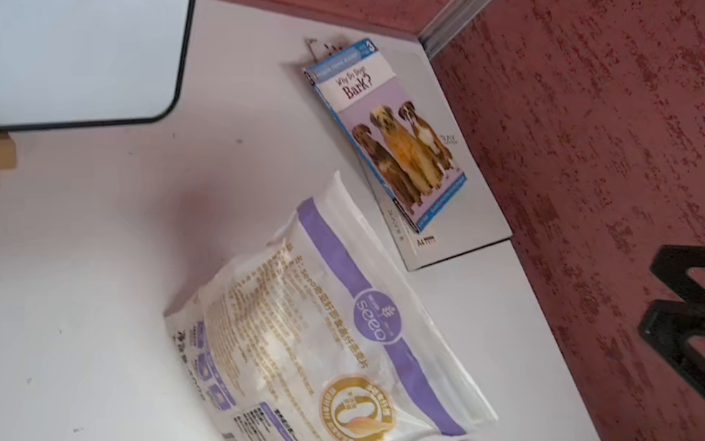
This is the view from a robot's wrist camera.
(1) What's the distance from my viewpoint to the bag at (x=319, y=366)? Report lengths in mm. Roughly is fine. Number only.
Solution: 287
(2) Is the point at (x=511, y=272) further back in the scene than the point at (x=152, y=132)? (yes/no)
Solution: yes
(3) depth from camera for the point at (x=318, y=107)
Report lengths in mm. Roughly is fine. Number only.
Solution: 605
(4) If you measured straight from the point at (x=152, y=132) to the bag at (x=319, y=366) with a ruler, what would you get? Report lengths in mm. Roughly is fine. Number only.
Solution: 279
